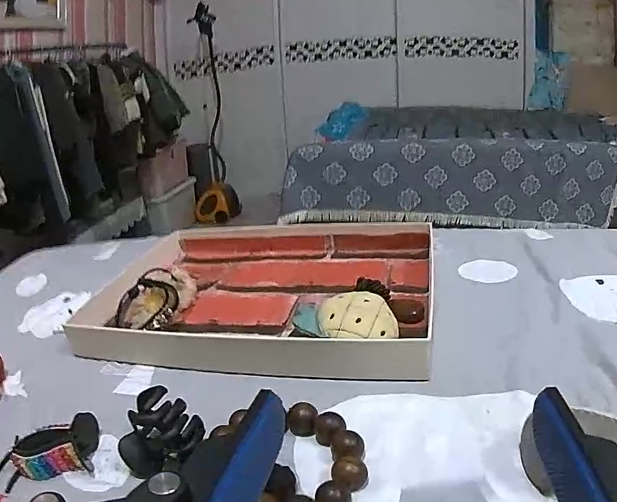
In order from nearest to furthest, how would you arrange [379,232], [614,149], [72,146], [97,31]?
[379,232], [614,149], [72,146], [97,31]

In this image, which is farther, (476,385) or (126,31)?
(126,31)

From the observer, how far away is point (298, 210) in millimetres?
1626

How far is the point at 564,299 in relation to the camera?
0.348 metres

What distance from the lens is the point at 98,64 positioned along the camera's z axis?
2046 mm

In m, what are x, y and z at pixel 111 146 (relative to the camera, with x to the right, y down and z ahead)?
(-1.070, -0.559, 2.161)

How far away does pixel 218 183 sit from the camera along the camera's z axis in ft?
11.122

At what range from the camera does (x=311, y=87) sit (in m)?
3.413

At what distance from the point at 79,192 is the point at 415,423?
203.1 cm

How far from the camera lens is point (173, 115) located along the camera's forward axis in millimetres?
2583

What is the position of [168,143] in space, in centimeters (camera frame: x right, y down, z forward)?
(-93.5, -70.2, 276.1)

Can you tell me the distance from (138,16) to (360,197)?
281.0cm

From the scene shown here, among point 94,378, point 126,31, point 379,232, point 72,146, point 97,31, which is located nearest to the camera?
point 94,378

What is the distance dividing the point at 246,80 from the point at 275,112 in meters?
0.372

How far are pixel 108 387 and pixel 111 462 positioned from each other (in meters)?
0.091

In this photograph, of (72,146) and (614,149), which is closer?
(614,149)

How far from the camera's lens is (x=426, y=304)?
0.381 metres

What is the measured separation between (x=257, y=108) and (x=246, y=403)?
351.2 cm

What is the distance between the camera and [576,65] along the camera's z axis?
2910 millimetres

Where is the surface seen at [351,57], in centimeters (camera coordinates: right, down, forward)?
(27.8, -153.4, 327.1)

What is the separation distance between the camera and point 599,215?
1426mm

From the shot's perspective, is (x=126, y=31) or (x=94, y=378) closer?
(x=94, y=378)

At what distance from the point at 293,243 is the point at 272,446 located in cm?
44.0
